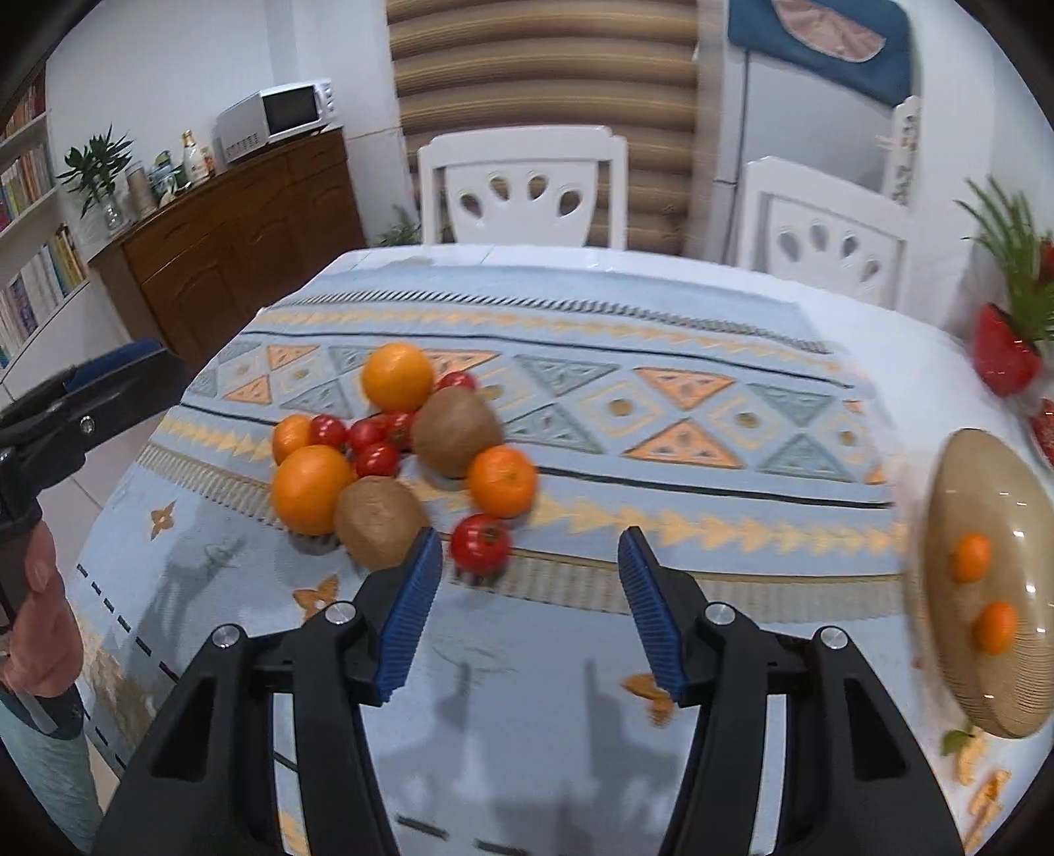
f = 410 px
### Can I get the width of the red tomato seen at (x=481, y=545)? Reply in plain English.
I'd estimate 3.3 cm.

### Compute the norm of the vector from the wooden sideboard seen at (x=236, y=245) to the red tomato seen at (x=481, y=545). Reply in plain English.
It comes to 142.6 cm.

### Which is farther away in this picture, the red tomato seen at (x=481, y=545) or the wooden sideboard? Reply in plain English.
The wooden sideboard is farther.

